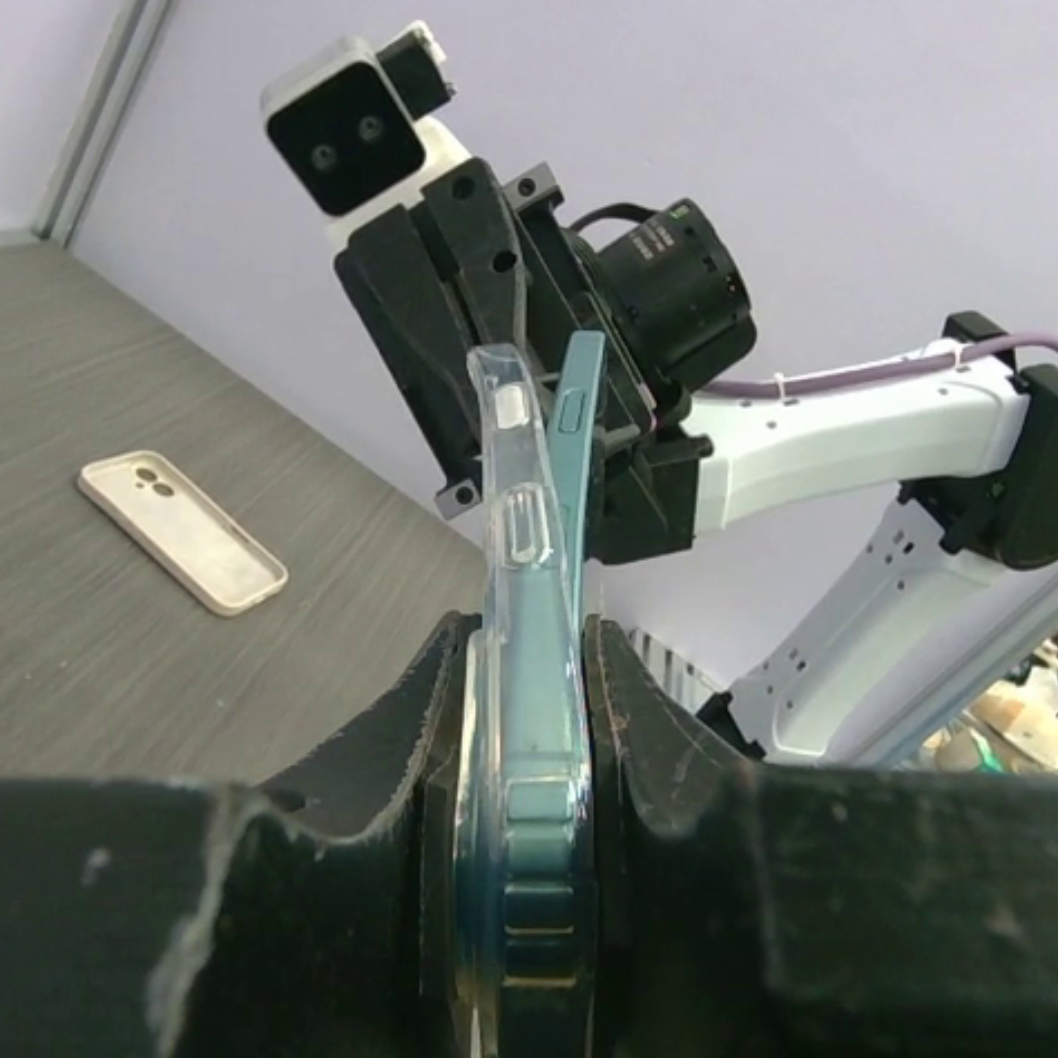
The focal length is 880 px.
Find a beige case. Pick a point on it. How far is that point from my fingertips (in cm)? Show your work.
Where the fingertips would meet: at (522, 634), depth ≈ 14.9 cm
Beige case: at (141, 489), depth ≈ 61.5 cm
Ahead = object depth - fingertip depth = 61.5 - 14.9 = 46.6 cm
Right of the fingertips ≈ -27.9 cm
Down from the fingertips ≈ -4.5 cm
Total distance = √(ahead² + right² + down²) = √(46.6² + (-27.9)² + (-4.5)²) = 54.5 cm
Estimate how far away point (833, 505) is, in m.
0.865
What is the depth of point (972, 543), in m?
0.475
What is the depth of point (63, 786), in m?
0.034
